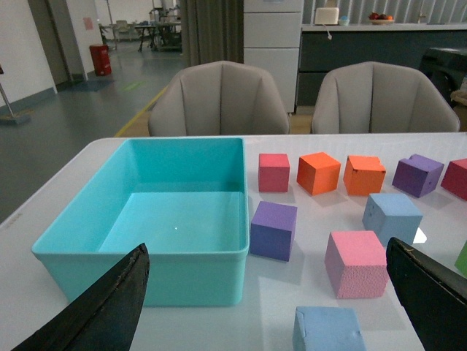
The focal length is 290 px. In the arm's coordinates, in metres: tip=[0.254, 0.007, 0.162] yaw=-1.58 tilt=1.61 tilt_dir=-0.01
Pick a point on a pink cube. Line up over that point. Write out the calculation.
Pink cube: at (355, 254)
Spot straight below the gripper: below the picture
Error right in the picture ≈ 0.143 m
Error up in the picture ≈ 0.185 m
Picture right, in the arm's axes = (cos(yaw), sin(yaw)) = (cos(-1.58), sin(-1.58)) = (-0.009, -1.000)
Picture up, in the arm's axes = (-sin(yaw), cos(yaw)) = (1.000, -0.009)
Move = error right * picture right + error up * picture up = 0.143 * (-0.009, -1.000) + 0.185 * (1.000, -0.009) = (0.184, -0.145) m
New position = tip + move = (0.254, 0.007) + (0.184, -0.145) = (0.438, -0.138) m
Length of the move = sqrt(0.184^2 + (-0.145)^2) = 0.234 m
Lined up before moving (within 0.02 m)? 0.234 >= 0.02, so no
